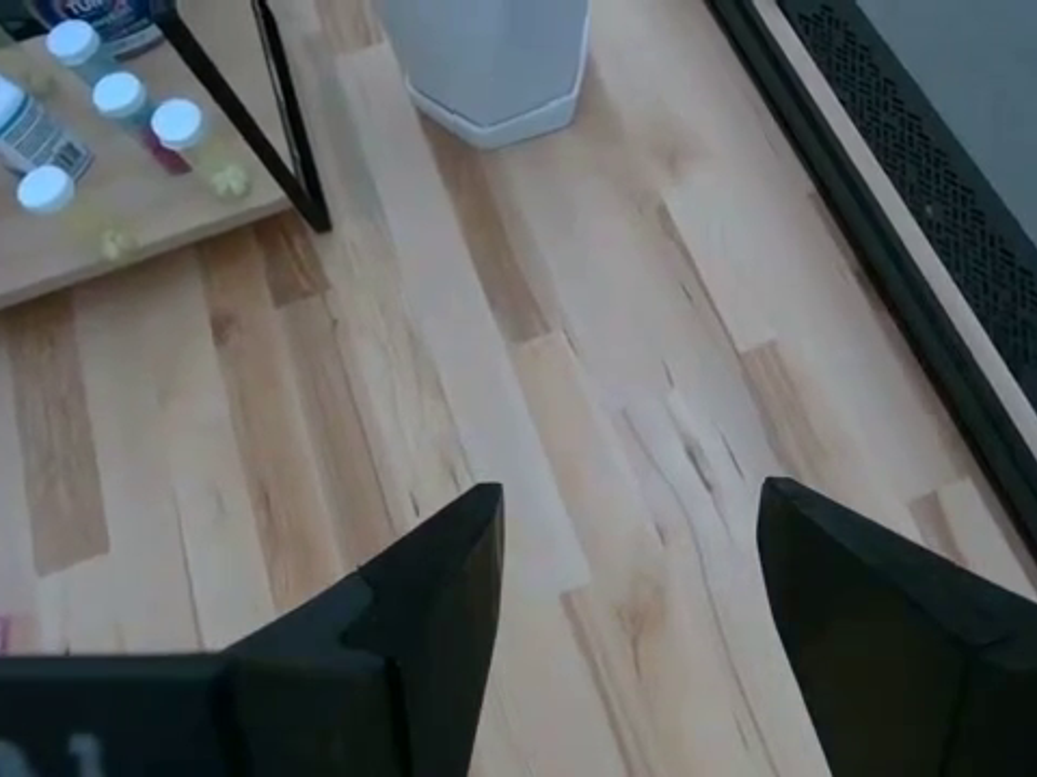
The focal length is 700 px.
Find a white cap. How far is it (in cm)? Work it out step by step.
Location: (46, 191)
Opposite edges: (18, 188), (74, 188)
Apparent size = 74 - 18 = 56 px
Physical size: about 3.0 cm
Depth = focal length * physical size / apparent size = 700 * 3.0 / 56 = 37.5 cm
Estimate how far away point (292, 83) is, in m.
0.502
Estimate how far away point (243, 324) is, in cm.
45.3
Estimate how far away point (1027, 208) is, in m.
1.370
